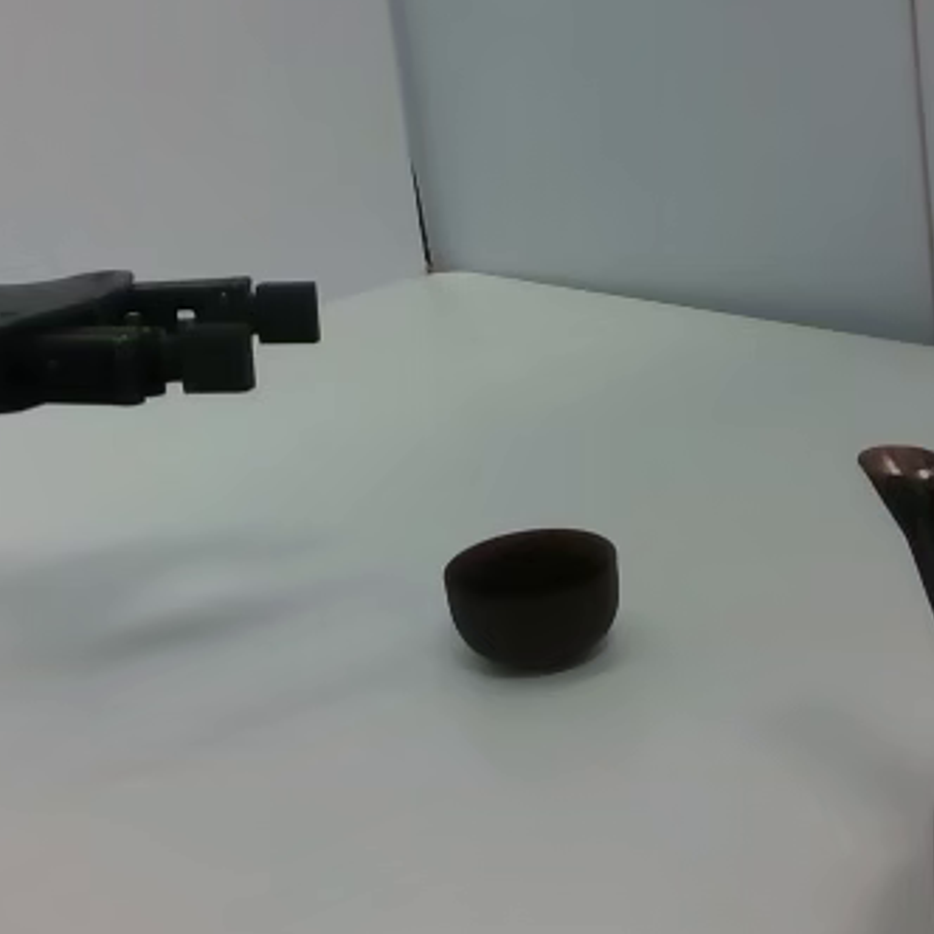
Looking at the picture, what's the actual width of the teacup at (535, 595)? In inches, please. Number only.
1.9
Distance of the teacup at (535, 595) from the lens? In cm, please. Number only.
48.3
